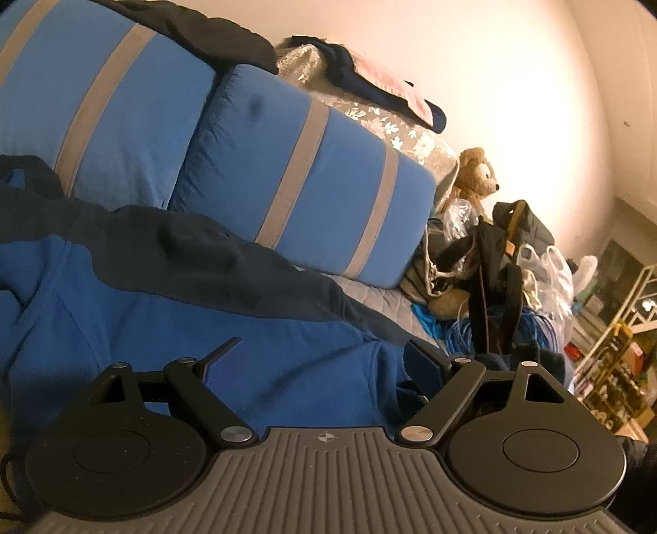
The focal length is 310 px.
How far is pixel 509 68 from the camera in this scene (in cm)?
92.0

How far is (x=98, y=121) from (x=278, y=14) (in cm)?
57.8

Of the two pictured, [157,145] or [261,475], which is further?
[157,145]

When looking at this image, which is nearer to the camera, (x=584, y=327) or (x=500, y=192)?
(x=500, y=192)

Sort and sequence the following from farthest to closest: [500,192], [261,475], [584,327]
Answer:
[584,327]
[500,192]
[261,475]

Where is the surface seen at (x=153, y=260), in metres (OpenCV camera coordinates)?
(-0.200, -0.017, 0.314)

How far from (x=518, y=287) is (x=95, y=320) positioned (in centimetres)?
87.1

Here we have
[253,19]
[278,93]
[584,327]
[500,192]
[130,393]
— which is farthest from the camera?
[584,327]

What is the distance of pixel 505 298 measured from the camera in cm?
69.1

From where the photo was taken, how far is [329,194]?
0.569 metres

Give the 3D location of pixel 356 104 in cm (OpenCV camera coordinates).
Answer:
(7.3, -40.2, 63.8)

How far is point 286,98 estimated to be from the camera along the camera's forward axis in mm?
480

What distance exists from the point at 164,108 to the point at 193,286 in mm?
294

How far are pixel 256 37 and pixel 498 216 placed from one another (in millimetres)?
1151

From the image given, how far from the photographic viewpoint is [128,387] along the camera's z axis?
71 millimetres

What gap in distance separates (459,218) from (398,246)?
0.238 m

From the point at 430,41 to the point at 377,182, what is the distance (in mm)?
661

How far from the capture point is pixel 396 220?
678 millimetres

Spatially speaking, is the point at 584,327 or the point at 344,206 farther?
the point at 584,327

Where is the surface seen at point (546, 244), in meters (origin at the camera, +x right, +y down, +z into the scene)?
(1.073, -0.145, 1.187)

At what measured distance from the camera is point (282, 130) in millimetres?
487

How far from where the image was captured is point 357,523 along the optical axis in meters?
0.037

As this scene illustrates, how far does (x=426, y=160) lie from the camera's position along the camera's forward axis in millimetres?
814
